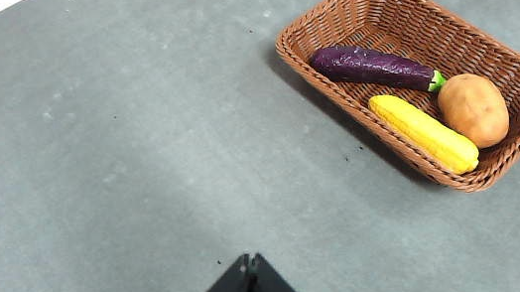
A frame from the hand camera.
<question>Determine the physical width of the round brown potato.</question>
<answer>Around 3.4in across.</answer>
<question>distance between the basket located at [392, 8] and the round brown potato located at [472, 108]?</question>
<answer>Roughly 7.5in.</answer>
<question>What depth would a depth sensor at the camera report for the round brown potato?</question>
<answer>Around 19.4in.</answer>
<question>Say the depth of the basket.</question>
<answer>Its depth is about 23.6in.</answer>
